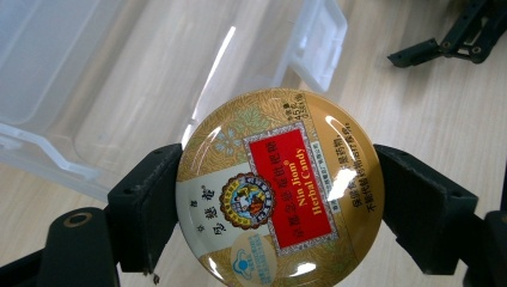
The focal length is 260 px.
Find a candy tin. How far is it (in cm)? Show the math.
Pixel: (280, 184)
Edge pixels: (177, 187), (383, 187)
Apparent size = 383 − 177 = 206 px
Real size ≈ 6.6 cm
Depth = focal length × real size ÷ apparent size = 260 × 6.6 ÷ 206 = 8.3 cm
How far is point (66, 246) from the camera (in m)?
0.055
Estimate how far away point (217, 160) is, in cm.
8.2
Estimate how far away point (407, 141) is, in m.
0.252
